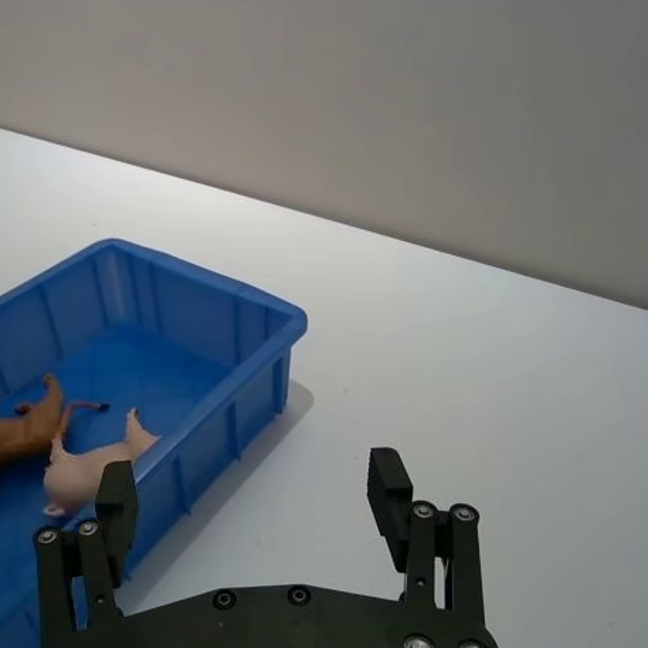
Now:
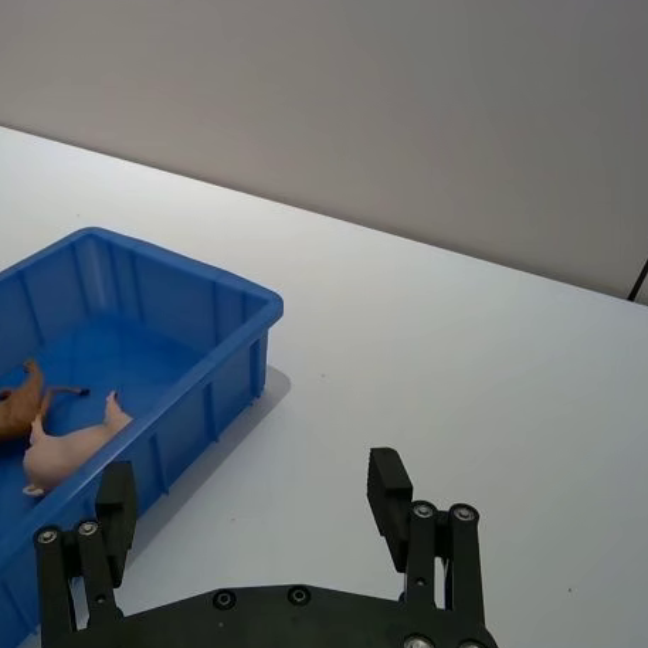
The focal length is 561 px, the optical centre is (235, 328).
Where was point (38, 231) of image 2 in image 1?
[56, 241]
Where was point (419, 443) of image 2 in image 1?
[446, 462]
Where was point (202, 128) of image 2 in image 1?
[220, 136]
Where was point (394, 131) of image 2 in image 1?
[417, 140]
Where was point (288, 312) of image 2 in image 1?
[312, 328]
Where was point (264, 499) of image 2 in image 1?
[288, 521]
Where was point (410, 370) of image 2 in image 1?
[436, 386]
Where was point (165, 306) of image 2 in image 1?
[185, 320]
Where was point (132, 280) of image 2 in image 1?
[152, 292]
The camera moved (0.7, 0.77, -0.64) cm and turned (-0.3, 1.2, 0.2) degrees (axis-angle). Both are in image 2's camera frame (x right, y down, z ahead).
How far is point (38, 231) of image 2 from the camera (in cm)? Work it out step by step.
Match in image 1: (56, 241)
Lens distortion: small
Corrected for the turn = (56, 241) rotated by (0.3, -1.2, -0.2) degrees = (42, 238)
Parallax in y = 238 - 231 = 7 px, too small to triangulate
Depth by eye: about 55.7 cm
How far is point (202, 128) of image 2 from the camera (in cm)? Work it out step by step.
Match in image 1: (220, 136)
Lens distortion: small
Corrected for the turn = (220, 136) rotated by (0.3, -1.2, -0.2) degrees = (208, 133)
Parallax in x = 208 - 202 = 6 px, too small to triangulate
Depth by eye: about 60.8 cm
